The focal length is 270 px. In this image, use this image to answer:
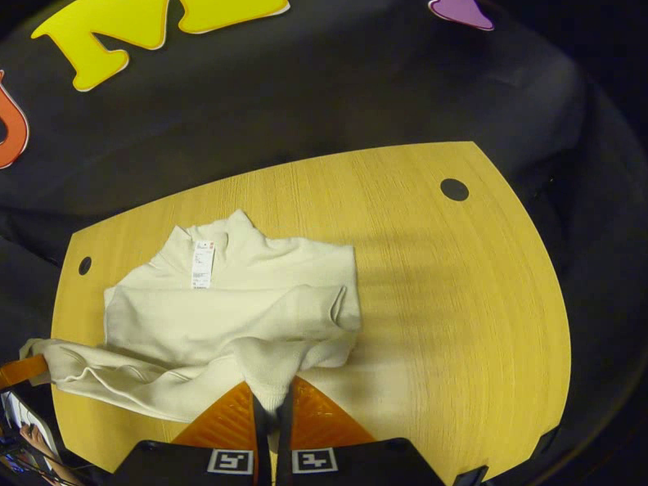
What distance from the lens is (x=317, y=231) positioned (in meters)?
0.441

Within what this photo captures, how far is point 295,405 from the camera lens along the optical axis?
3.94 inches

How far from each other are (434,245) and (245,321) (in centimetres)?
32.6

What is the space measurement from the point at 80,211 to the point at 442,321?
860mm

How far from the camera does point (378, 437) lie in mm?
258

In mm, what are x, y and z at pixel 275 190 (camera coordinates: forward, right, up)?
(502, -92, 119)

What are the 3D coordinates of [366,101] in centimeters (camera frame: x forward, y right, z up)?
(41.0, 9.1, 29.2)

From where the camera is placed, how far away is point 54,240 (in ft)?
1.706

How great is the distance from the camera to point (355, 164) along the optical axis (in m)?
0.519

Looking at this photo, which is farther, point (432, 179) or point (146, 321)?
point (432, 179)

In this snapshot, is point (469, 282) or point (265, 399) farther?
point (469, 282)

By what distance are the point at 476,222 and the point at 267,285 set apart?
0.388m

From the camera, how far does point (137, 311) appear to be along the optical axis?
14.73 inches

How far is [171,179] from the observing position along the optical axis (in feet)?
1.633

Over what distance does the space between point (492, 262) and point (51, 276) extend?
1.271 m

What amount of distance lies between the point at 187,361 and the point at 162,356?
5.2 centimetres

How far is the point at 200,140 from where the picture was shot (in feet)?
1.398

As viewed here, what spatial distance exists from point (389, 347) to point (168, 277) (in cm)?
39.4

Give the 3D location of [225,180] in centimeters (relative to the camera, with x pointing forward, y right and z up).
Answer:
(54.0, -21.2, 16.2)

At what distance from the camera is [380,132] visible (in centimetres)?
49.0

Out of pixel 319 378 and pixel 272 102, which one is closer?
pixel 319 378
